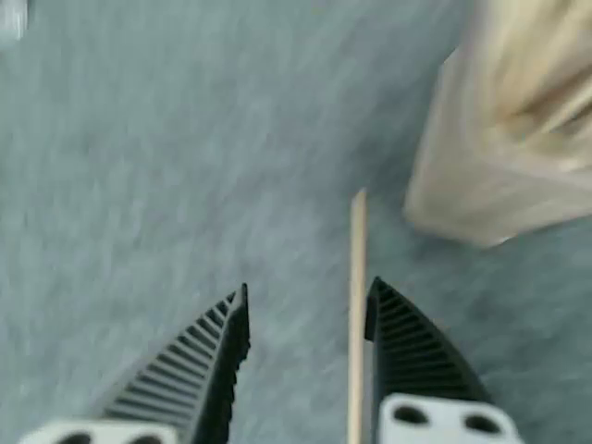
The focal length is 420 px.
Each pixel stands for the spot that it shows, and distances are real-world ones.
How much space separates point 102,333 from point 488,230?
26.8 cm

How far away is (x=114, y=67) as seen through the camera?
1.027 feet

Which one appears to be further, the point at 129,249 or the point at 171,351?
the point at 129,249

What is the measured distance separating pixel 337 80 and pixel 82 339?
0.858 feet

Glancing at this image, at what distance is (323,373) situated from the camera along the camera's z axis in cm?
27.4

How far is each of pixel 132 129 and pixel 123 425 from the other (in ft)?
0.88

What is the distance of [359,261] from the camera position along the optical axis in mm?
275

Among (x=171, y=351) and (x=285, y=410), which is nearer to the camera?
(x=171, y=351)

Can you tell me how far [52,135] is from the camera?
31.3 centimetres

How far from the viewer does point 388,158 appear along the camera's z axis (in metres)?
0.28

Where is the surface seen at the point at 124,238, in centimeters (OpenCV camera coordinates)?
(-11.9, 1.6, 31.0)

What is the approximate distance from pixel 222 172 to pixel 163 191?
0.154 feet

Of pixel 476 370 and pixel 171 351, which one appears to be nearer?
pixel 171 351

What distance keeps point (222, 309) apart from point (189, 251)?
19.0 centimetres

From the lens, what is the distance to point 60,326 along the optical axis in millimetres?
314

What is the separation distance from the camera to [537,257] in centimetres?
26.0

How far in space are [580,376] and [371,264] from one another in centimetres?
14.2

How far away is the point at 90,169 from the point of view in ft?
1.01

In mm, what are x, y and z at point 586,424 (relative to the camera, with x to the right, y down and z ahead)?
(184, 127, 254)

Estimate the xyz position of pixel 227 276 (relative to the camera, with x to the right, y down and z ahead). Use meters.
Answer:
(-0.040, 0.041, 0.289)

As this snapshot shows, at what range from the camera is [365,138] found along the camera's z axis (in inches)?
11.28
